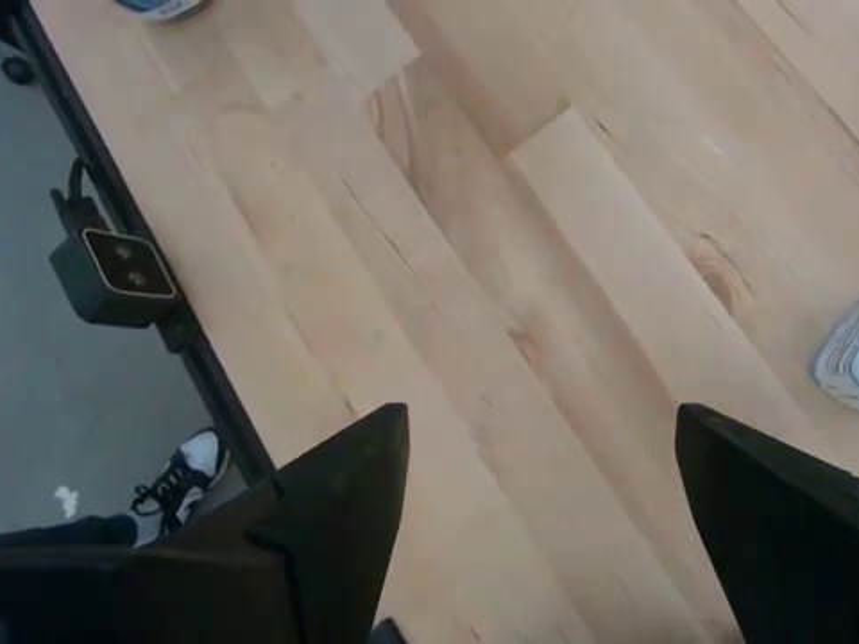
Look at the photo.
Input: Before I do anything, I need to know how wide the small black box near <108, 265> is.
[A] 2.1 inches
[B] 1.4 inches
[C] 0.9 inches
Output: A
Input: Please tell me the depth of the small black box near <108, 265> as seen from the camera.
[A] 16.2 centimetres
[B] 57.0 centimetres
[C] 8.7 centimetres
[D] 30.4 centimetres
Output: D
